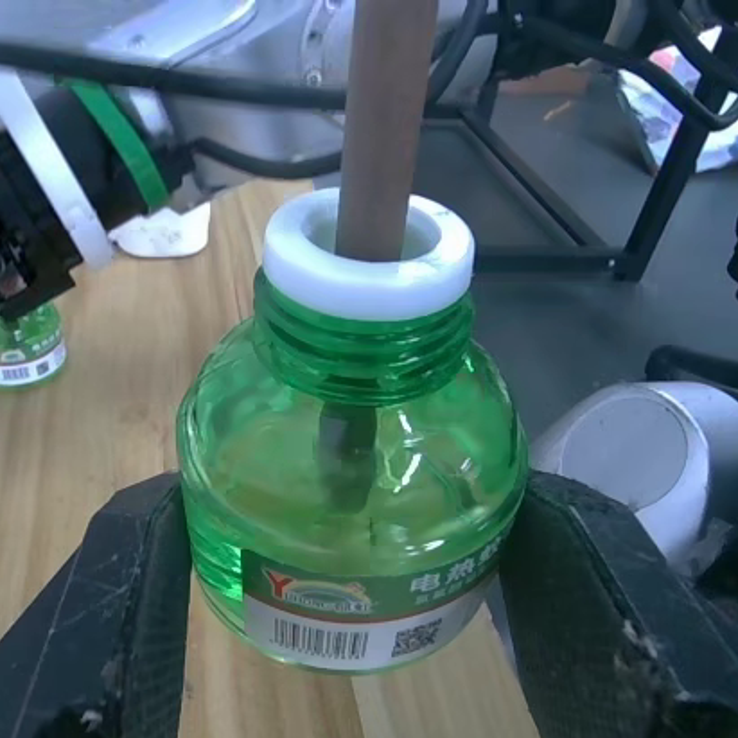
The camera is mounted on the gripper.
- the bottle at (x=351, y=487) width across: 0.04 meters
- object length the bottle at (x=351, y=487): 0.06 meters
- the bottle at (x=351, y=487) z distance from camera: 0.08 meters
